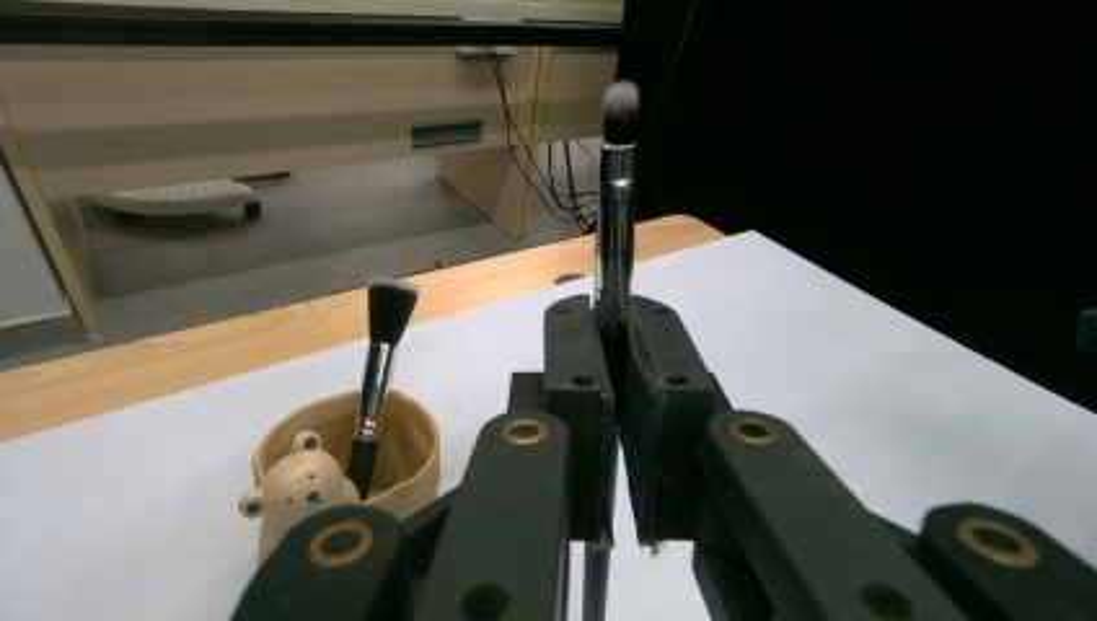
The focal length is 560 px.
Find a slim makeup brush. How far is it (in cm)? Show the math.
Location: (394, 293)
Opposite edges: (371, 478), (394, 280)
Span in pixels = √((394 − 371)² + (478 − 280)²) = 199 px
Physical span ≈ 9.2 cm
Depth = focal length × physical span / span in pixels = 560 × 9.2 / 199 = 25.9 cm
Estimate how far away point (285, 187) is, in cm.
196.0
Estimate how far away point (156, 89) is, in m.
1.11
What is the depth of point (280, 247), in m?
1.65
